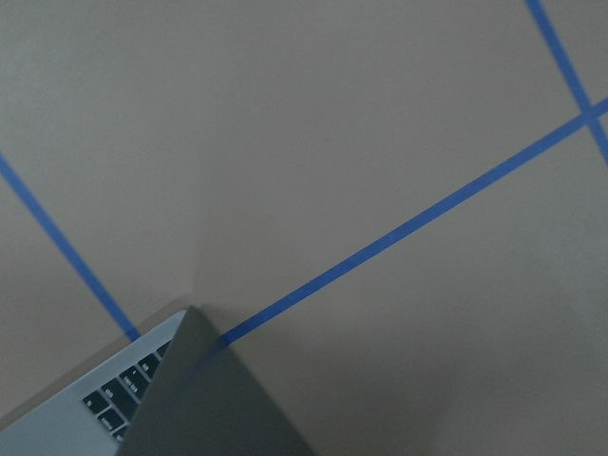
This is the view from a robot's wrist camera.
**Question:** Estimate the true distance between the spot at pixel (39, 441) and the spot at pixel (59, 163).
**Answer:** approximately 9.2 inches

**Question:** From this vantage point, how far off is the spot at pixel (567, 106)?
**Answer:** approximately 13.4 inches

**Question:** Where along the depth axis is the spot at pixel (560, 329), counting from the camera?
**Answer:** approximately 14.6 inches

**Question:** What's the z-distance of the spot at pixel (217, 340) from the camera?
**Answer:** approximately 13.7 inches

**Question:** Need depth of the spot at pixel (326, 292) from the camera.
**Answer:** approximately 14.2 inches

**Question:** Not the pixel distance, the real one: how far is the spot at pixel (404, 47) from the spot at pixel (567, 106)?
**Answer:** approximately 5.3 inches

